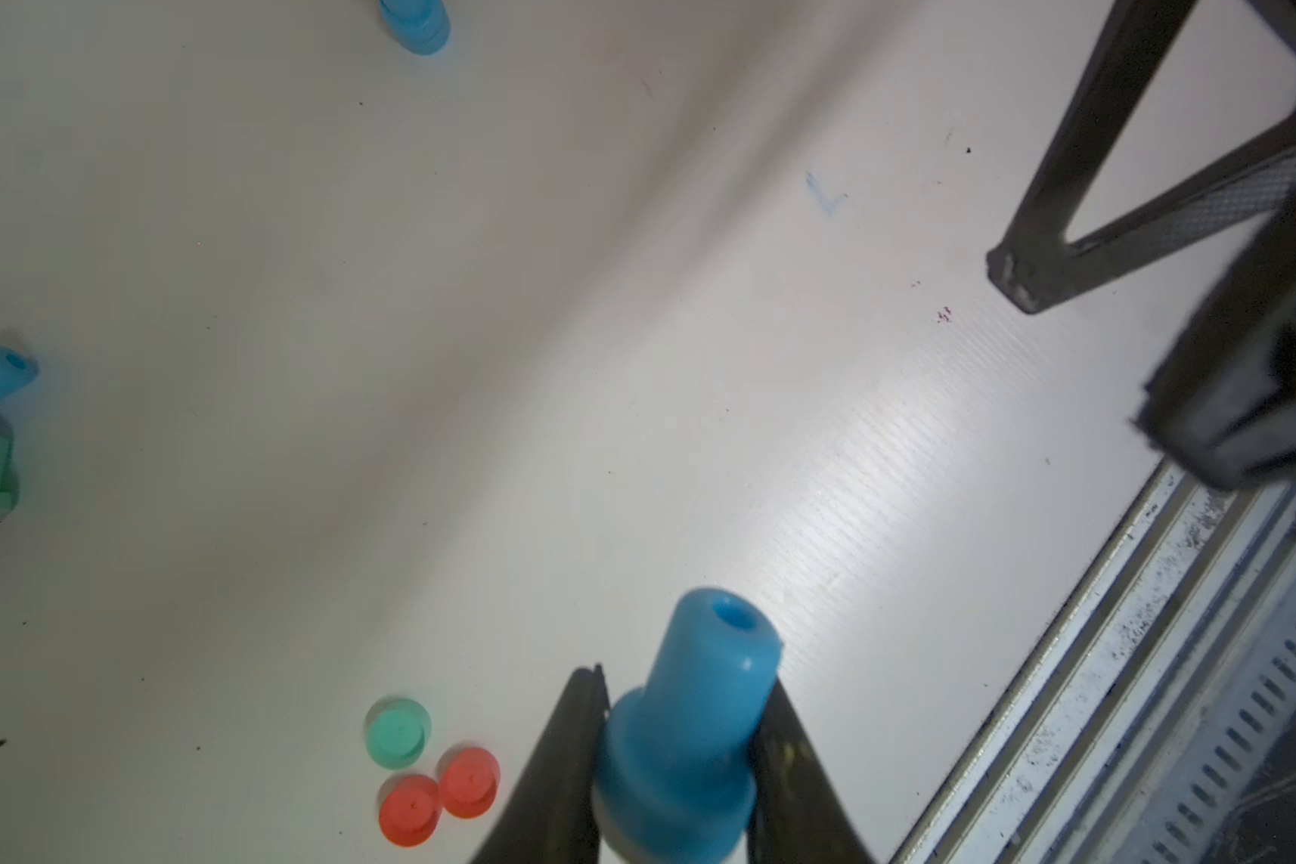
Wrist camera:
If the camera moved only as far as the green cap at (397, 736) is away, would it still fall short of the blue cap at (674, 799)?
Options: no | yes
no
Suppose a depth-based mist overlay is applied to the picture. Which of the green cap at (397, 736) or the blue cap at (674, 799) would be hidden more by the mist?
Options: the blue cap | the green cap
the green cap
If we keep only the pixel columns to the right of the blue cap at (674, 799)'s center, is the green cap at (397, 736)'s center kept?
Options: no | yes
no
To move the view from the red cap at (412, 805) over to the blue cap at (674, 799), should the frame pan left or right?
Options: left | right
right
